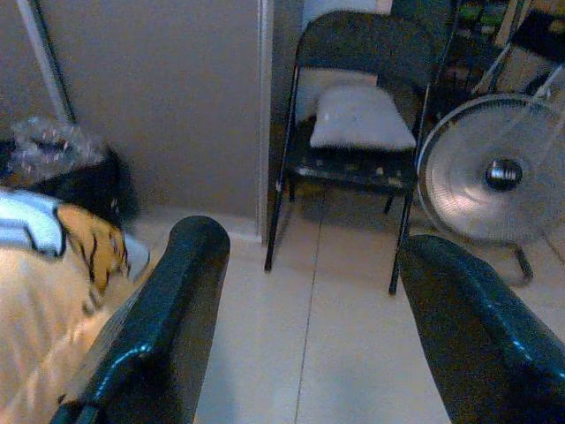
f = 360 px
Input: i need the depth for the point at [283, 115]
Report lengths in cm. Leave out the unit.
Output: 107.8
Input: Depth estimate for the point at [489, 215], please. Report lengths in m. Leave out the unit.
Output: 1.061
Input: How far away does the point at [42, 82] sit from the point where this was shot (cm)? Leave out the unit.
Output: 99.6
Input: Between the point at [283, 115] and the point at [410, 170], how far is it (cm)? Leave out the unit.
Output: 40.3
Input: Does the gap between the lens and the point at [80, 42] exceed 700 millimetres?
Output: yes
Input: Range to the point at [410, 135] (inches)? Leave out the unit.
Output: 37.5
